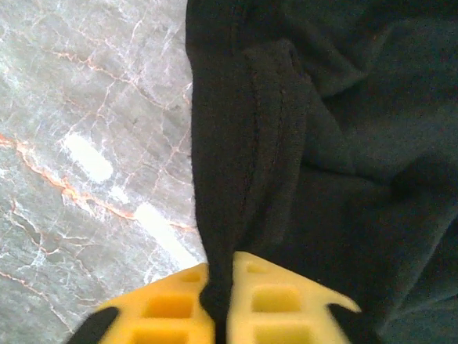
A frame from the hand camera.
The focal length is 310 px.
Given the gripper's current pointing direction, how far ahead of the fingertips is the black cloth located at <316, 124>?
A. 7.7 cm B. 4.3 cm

A

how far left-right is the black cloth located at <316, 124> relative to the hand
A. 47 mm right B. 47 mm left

A

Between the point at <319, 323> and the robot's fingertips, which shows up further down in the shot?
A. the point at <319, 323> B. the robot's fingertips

A

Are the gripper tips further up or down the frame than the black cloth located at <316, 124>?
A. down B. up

A

